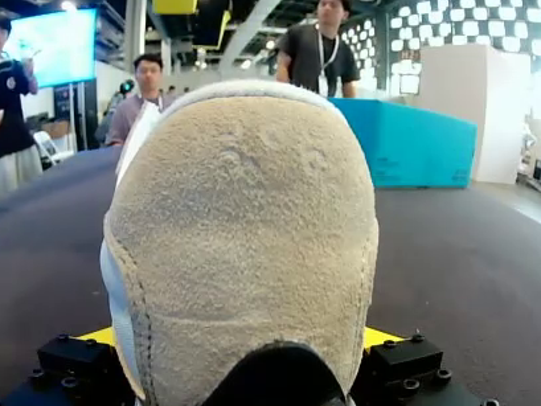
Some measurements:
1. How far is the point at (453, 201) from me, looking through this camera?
39.3 cm
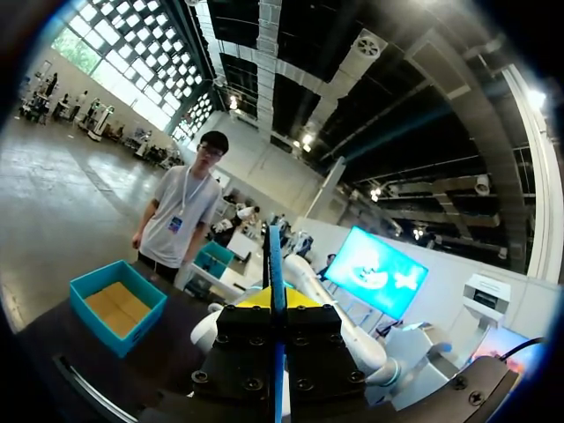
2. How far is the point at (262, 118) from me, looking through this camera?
667.9 cm
